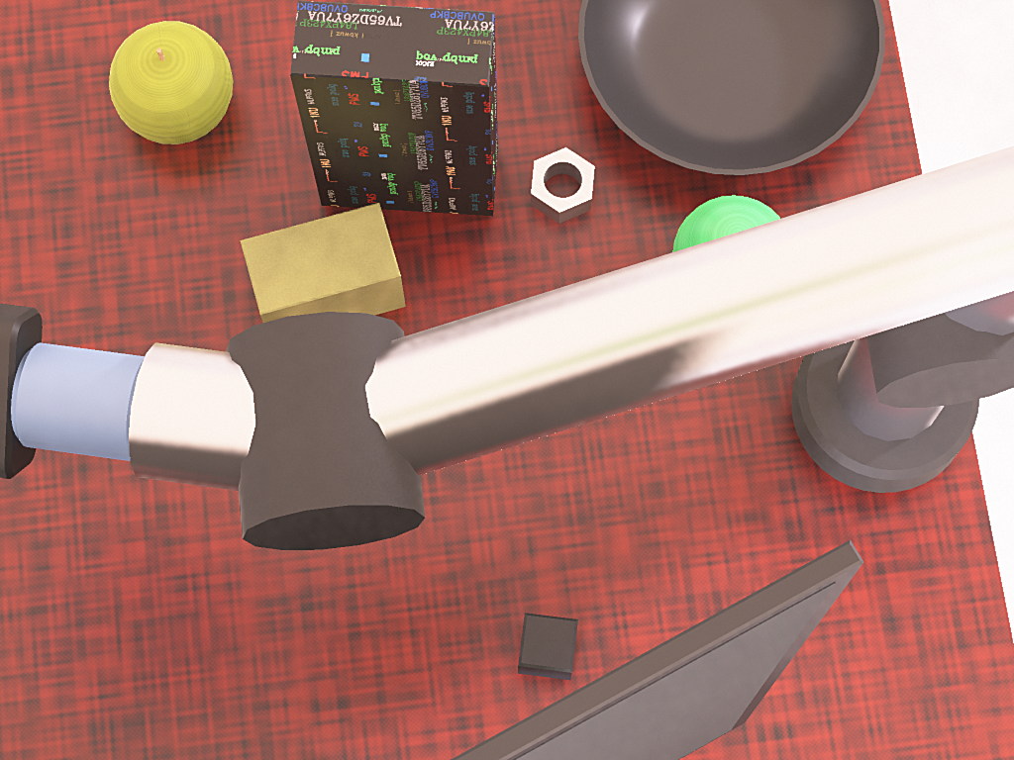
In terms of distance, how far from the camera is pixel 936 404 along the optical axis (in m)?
0.981

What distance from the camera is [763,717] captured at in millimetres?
1081

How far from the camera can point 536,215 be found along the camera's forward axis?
1158 mm

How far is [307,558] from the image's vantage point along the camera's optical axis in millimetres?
1105

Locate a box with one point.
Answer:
(398, 105)

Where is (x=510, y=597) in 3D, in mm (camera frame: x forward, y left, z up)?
(1099, -2, -110)

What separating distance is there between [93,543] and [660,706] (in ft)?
1.513

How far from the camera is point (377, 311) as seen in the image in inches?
44.77

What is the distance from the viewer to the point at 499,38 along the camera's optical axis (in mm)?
1188

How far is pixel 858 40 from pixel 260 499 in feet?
1.651

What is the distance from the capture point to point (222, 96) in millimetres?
1137

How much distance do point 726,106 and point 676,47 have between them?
0.142 feet

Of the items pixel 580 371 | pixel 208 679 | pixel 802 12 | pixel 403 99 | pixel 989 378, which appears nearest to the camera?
pixel 580 371

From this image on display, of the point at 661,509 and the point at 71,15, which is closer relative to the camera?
the point at 661,509

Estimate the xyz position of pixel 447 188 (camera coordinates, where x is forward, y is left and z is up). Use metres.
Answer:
(1.124, 0.031, 0.099)

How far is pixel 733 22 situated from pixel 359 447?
18.60 inches

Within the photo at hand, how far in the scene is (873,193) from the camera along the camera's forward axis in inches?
32.49
